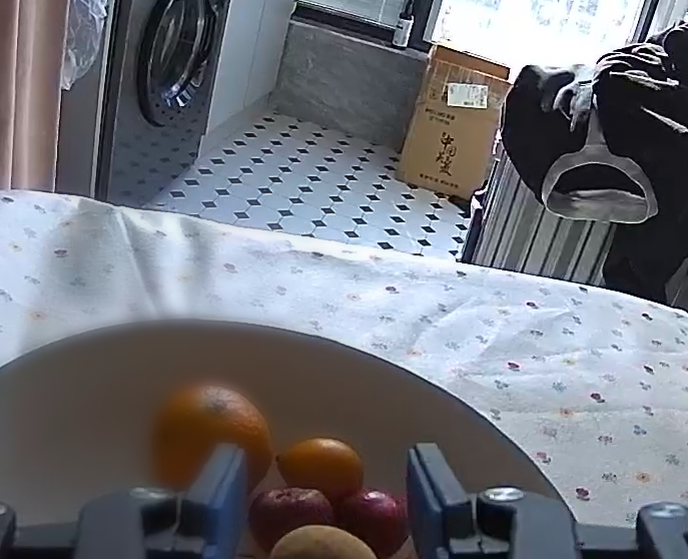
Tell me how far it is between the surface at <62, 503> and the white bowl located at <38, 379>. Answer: around 1.6 inches
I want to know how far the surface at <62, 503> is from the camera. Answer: around 8.5 inches
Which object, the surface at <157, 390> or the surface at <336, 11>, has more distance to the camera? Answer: the surface at <336, 11>
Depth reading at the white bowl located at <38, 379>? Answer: around 8.9 inches
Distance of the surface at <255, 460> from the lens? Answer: around 9.2 inches
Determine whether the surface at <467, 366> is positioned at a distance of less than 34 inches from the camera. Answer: yes
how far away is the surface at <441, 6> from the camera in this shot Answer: around 102.4 inches
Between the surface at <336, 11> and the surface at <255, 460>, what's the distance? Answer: around 105.0 inches
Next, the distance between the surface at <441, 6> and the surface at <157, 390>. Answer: around 102.6 inches
